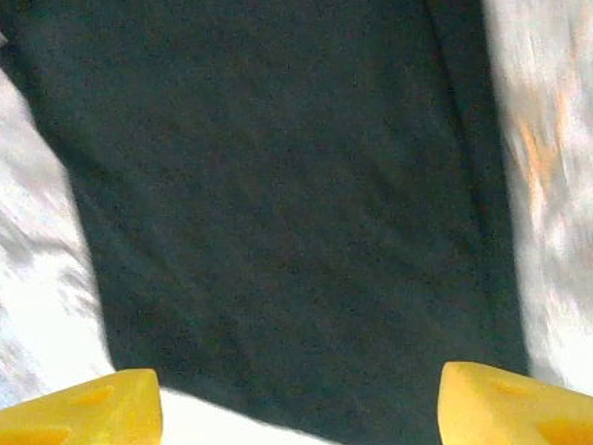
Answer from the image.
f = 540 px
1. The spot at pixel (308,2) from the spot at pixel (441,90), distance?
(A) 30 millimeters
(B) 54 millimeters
(B)
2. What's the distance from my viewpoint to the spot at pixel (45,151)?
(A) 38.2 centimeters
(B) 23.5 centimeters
(A)
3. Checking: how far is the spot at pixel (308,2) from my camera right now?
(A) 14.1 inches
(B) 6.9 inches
(B)
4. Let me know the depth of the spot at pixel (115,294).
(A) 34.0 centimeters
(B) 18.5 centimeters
(A)
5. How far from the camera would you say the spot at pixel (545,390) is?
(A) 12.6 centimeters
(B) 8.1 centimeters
(B)
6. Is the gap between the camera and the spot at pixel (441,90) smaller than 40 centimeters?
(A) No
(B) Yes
(B)
